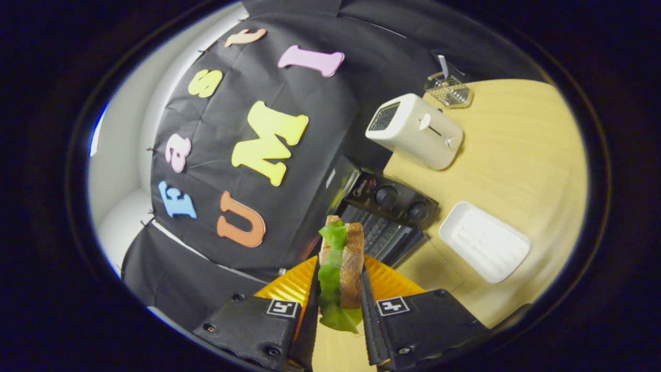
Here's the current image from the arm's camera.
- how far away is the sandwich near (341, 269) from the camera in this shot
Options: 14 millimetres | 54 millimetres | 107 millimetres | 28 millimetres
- 107 millimetres
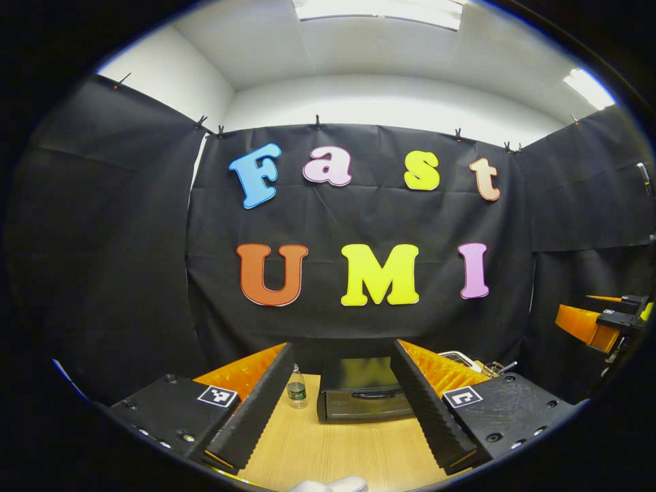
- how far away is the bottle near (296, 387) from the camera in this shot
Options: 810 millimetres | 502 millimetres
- 502 millimetres
